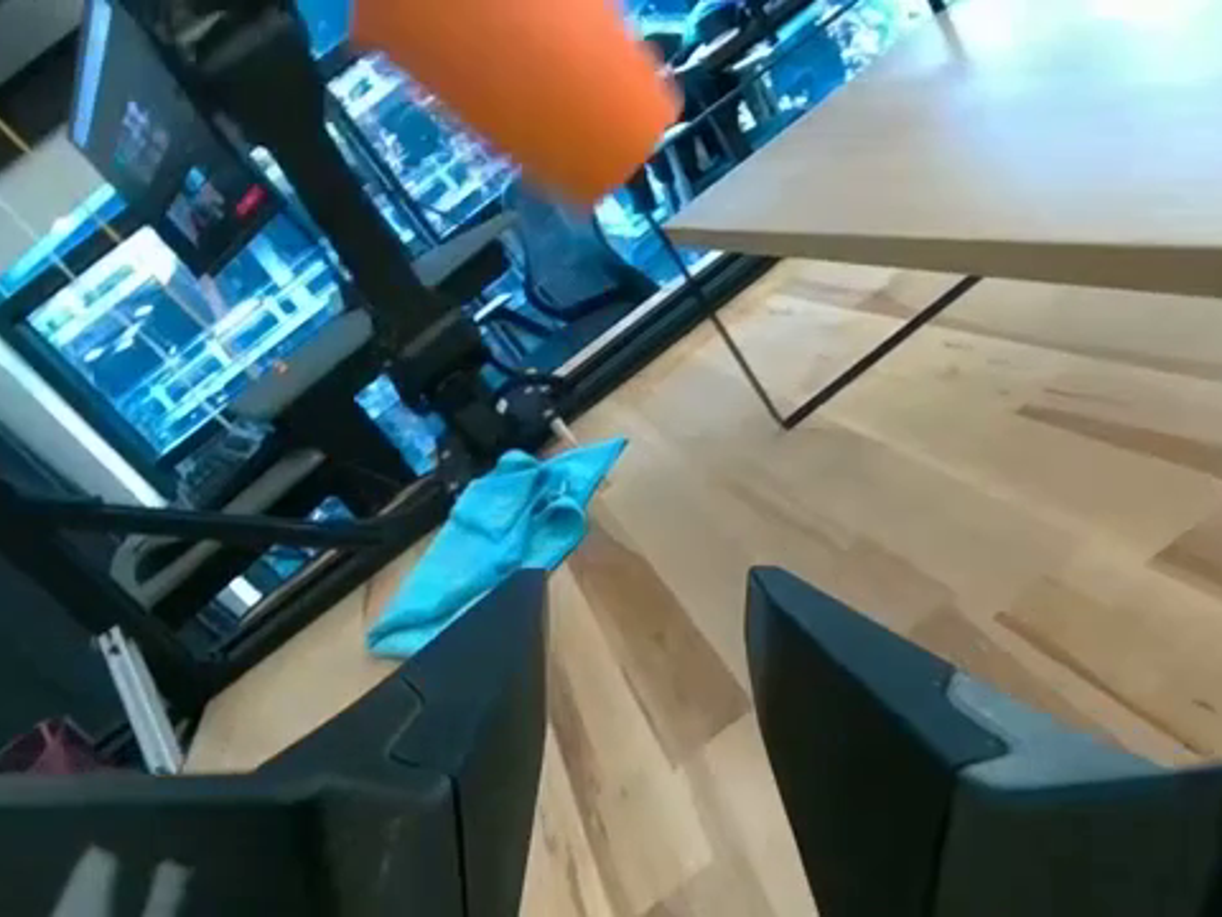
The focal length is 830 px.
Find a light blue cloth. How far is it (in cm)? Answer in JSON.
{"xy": [515, 531], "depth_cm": 61.0}
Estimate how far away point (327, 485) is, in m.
1.103
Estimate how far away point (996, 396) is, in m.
0.413
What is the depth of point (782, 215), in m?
0.335
